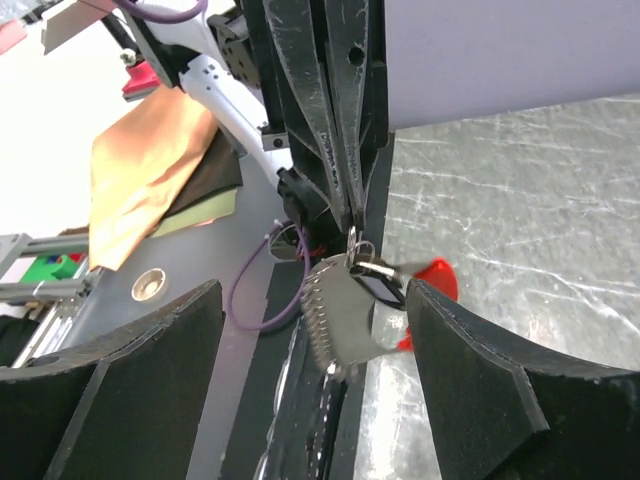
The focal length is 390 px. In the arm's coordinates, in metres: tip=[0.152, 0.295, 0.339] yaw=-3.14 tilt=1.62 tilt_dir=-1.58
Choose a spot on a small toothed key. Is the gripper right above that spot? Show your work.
Small toothed key: at (335, 322)
Spot straight below the gripper: (423, 476)
Gap right in the picture ~ -0.010 m
Gap up in the picture ~ 0.023 m
Picture right, in the arm's axes = (cos(yaw), sin(yaw)) = (cos(-3.14), sin(-3.14)) = (-1.000, -0.002)
Picture up, in the arm's axes = (-sin(yaw), cos(yaw)) = (0.002, -1.000)
Move = gap right * picture right + gap up * picture up = -0.010 * (-1.000, -0.002) + 0.023 * (0.002, -1.000) = (0.010, -0.023) m
New position = tip + move = (0.152, 0.295) + (0.010, -0.023) = (0.162, 0.272) m
Length of the move = sqrt(0.010**2 + (-0.023)**2) = 0.025 m
Lined up (within 0.02 m)? 0.025 >= 0.02, so no
